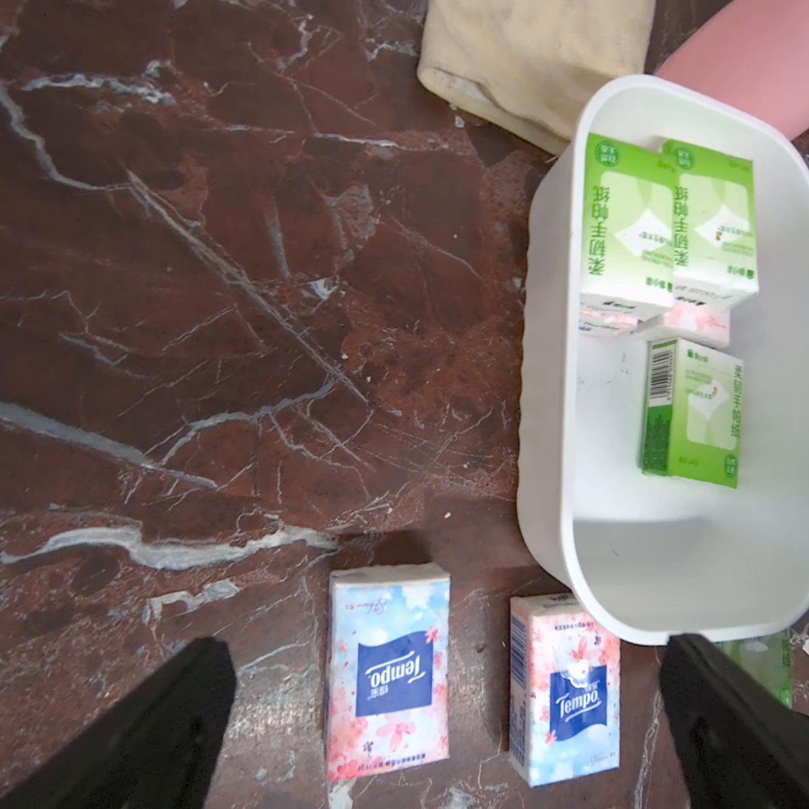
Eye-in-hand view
hand-frame displacement to the blue label at <392, 664>: 2.2 cm left / 8.9 cm down / 6.1 cm forward
the box at <693, 375> along-axis distance ahead of gripper: 17.1 cm
the box at <693, 375> horizontal side vs hand: right
